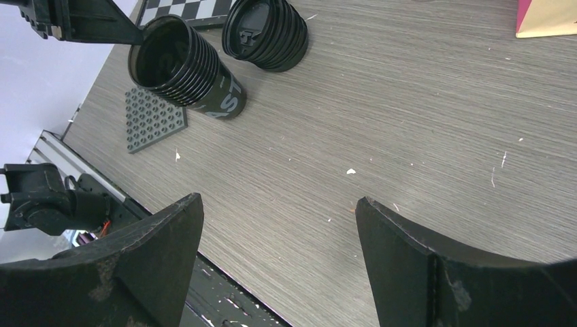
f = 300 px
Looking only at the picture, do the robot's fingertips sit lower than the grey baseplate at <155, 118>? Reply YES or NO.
YES
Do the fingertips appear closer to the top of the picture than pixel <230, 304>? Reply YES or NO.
YES
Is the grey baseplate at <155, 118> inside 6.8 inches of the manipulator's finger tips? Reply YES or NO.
NO
